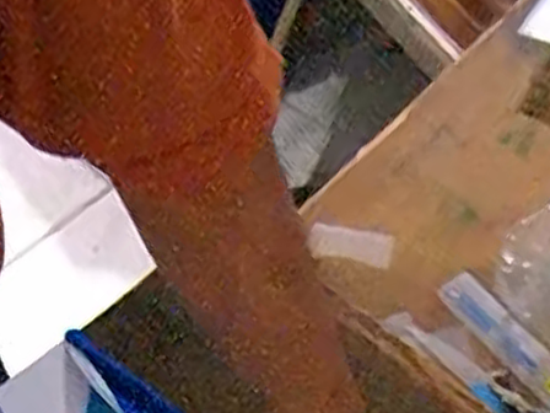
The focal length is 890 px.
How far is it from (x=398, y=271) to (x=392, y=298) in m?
0.028

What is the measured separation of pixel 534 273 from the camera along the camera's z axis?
0.636 m

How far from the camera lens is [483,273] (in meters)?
0.653

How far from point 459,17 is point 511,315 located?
658mm

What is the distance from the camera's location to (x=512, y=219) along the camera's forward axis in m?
0.675

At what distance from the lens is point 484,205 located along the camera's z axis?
0.696m

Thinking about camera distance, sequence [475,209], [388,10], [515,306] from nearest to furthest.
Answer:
1. [515,306]
2. [475,209]
3. [388,10]

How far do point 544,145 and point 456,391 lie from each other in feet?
0.792

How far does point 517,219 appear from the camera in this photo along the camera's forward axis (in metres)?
0.672

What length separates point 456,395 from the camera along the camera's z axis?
0.572 m

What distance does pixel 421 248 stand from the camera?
2.241 feet

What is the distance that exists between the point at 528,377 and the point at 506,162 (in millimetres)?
189

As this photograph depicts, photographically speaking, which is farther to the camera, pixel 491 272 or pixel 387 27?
pixel 387 27

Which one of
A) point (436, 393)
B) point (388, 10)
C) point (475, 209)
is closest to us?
point (436, 393)

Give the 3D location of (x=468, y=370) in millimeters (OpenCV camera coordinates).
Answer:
(131, 111, 607)

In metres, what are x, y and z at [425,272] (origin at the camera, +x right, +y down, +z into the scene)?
(0.112, 0.049, 0.666)

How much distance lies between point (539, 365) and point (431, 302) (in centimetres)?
8.5

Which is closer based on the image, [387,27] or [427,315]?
[427,315]

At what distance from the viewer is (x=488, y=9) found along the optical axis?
1.233 metres

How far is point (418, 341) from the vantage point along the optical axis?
622mm

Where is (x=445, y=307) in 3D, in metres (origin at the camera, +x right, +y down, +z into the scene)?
(0.122, 0.073, 0.641)

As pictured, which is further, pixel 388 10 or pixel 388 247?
pixel 388 10

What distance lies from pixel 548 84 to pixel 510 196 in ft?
0.384
